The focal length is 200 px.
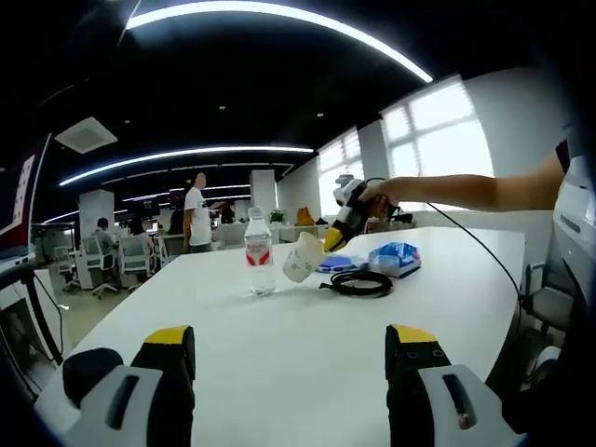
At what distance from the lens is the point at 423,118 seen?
2.029 m

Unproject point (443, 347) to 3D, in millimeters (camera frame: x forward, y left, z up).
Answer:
(150, -171, -129)

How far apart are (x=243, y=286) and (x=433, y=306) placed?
1.341ft

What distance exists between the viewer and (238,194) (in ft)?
18.733

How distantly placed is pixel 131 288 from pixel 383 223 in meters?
4.047

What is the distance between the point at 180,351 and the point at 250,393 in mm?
114

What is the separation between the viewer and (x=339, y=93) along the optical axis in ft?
8.307

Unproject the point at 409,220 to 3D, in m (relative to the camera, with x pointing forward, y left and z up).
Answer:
(2.359, -1.554, 0.218)

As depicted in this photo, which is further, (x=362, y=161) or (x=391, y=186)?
(x=362, y=161)

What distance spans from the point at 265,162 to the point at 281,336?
586.9 centimetres

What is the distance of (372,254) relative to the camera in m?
0.496

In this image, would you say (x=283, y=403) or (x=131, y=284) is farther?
(x=131, y=284)

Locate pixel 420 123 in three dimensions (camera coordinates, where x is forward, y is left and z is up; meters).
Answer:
(2.106, -1.844, 1.661)

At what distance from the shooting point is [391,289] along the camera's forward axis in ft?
1.179

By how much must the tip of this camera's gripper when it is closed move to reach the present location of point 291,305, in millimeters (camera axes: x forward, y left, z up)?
(212, 3, -73)

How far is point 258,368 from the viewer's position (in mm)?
173

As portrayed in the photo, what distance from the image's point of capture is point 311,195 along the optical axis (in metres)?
5.711

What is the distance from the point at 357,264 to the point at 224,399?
441 millimetres

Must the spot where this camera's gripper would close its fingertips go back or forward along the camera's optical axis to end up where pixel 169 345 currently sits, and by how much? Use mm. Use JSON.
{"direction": "back", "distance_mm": 54}

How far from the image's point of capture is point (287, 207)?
6.525m

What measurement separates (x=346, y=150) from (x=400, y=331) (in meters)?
4.669

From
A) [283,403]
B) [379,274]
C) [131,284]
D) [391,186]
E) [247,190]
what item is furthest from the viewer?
[247,190]

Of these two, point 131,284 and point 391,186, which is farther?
point 131,284

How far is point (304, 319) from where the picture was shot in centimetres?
28.1

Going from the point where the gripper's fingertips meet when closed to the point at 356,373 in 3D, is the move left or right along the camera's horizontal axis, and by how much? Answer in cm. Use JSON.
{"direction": "right", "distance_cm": 6.3}

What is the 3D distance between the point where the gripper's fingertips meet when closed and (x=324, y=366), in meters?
0.103

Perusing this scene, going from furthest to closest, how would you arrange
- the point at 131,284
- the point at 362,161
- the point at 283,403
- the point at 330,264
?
the point at 362,161 > the point at 131,284 > the point at 330,264 > the point at 283,403
